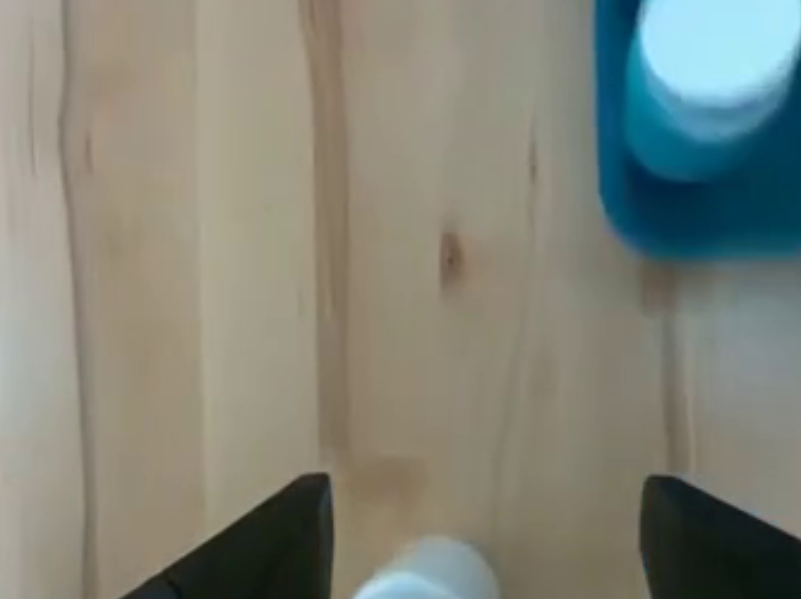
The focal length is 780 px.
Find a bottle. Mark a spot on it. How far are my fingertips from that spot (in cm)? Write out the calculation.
Where the fingertips would meet: at (491, 509), depth ≈ 11.0 cm
Bottle: at (718, 41), depth ≈ 20.6 cm
Forward = object depth - fingertip depth = 20.6 - 11.0 = 9.6 cm
Right of the fingertips ≈ 7.0 cm
Down from the fingertips ≈ -10.8 cm
Distance = √(forward² + right² + down²) = √(9.6² + 7.0² + (-10.8)²) = 16.1 cm
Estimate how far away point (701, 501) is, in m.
0.094
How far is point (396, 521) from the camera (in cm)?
30.1
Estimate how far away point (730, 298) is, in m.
0.272
